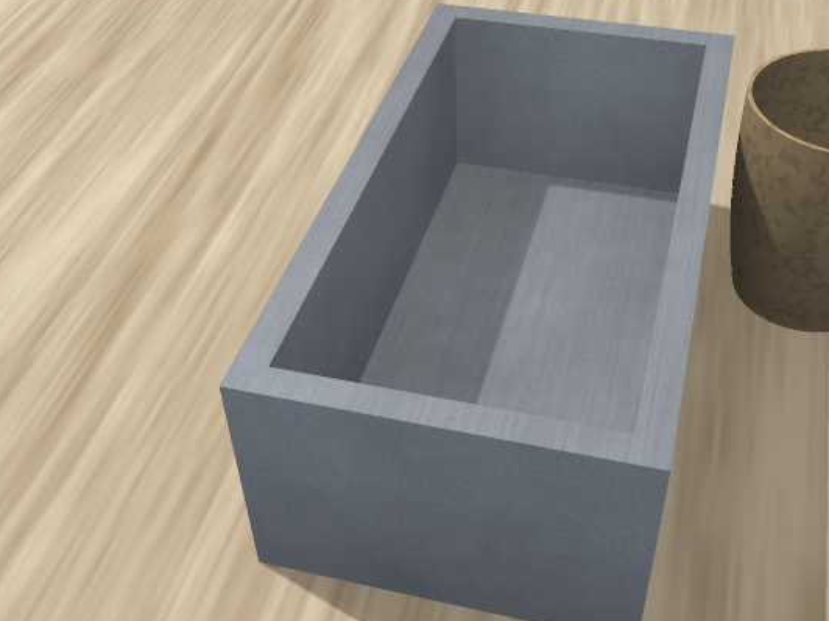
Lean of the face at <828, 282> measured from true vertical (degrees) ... 7
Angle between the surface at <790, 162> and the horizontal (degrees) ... 90
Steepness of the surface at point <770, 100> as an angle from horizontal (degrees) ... 89
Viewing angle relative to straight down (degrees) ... 48
